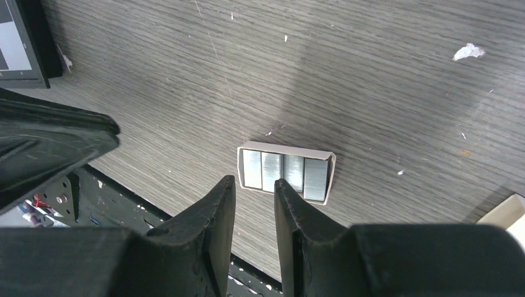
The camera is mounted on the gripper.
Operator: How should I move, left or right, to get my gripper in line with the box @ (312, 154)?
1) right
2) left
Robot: 1) right
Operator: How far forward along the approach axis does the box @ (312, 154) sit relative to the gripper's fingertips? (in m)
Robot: 0.013 m.
